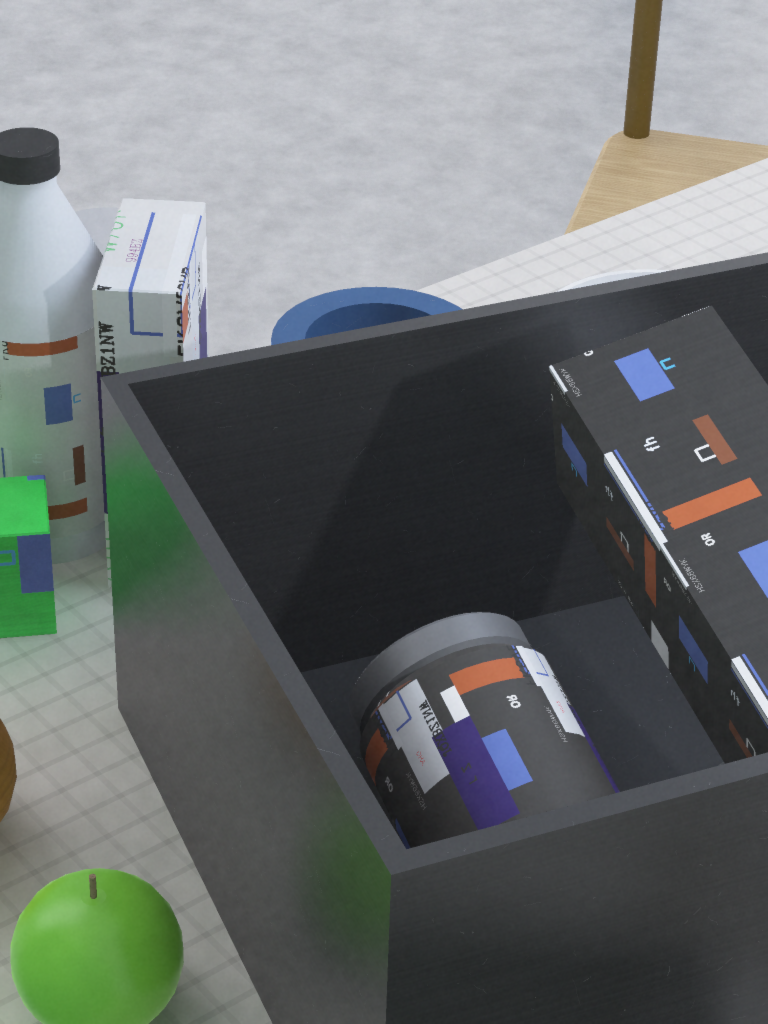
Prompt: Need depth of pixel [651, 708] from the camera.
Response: Approximately 1016 mm.

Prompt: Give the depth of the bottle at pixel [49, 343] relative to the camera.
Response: Approximately 1028 mm.

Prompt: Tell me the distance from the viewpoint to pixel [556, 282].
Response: Approximately 1333 mm.

